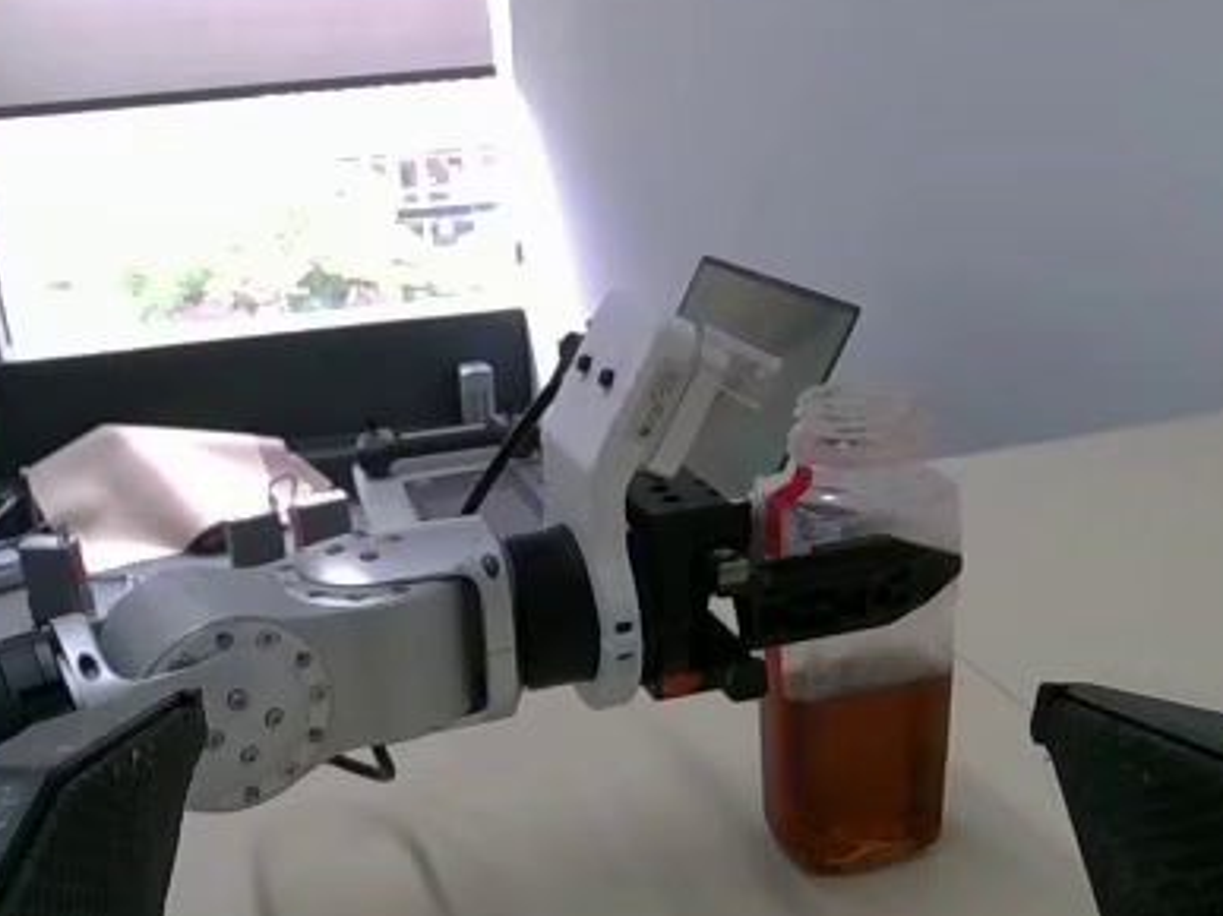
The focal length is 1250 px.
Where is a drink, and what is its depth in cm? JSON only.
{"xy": [851, 759], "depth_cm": 39.9}
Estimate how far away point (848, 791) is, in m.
0.403
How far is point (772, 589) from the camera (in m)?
0.362
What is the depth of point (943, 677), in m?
0.399
